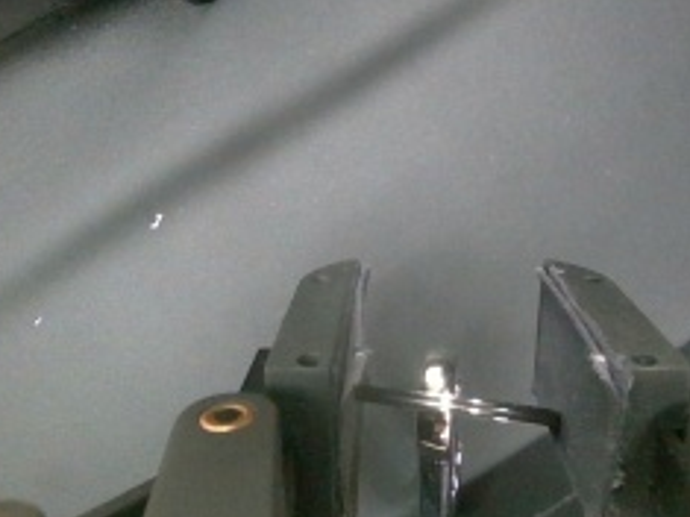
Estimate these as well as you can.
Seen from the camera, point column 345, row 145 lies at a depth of 141 mm.
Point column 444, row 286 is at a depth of 140 mm.
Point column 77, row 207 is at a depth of 141 mm.
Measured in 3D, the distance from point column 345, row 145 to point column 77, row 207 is 59 mm.
